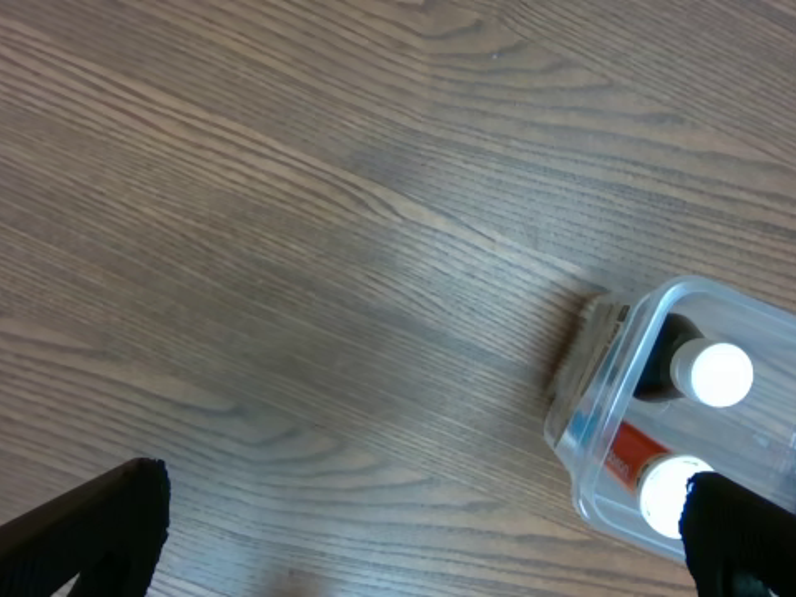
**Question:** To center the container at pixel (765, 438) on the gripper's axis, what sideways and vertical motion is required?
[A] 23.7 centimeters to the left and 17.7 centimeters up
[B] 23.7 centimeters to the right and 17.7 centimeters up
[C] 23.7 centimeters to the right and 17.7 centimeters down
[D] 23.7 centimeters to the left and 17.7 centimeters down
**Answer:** [C]

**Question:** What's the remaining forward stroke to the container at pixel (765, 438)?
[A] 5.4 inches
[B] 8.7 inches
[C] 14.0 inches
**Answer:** [B]

